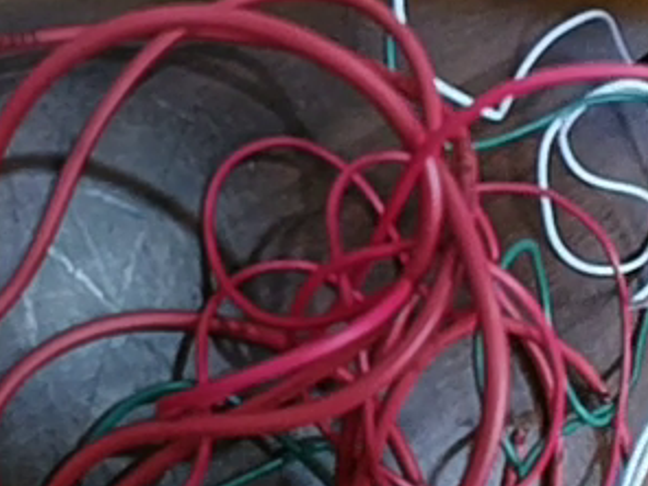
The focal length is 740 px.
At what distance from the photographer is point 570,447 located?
0.16m

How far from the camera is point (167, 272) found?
125 millimetres

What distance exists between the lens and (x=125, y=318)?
0.12 metres

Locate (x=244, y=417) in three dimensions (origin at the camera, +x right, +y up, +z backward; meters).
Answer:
(-0.010, -0.023, -0.095)

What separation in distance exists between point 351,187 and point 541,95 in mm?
68

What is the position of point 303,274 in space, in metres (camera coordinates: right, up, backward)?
(-0.004, -0.006, -0.136)

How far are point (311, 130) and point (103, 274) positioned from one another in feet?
0.17

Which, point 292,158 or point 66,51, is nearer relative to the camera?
point 66,51

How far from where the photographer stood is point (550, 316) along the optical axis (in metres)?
0.17

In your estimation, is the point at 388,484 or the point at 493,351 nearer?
the point at 493,351

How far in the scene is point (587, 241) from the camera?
0.580 feet

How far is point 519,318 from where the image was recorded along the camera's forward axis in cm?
14.7

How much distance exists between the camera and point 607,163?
0.19 m

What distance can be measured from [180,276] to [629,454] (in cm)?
11.6

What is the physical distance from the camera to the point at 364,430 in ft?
0.37

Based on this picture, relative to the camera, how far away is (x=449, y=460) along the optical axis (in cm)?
14.3

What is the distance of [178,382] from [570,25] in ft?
0.47

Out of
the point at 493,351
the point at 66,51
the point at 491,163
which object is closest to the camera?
the point at 493,351

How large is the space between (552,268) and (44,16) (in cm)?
12.4

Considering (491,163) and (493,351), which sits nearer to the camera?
(493,351)

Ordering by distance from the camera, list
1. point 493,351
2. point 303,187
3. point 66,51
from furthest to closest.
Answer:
point 303,187 → point 66,51 → point 493,351

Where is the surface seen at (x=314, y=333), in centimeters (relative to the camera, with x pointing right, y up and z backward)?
(-0.2, -1.6, -12.6)

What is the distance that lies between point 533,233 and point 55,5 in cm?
11.5
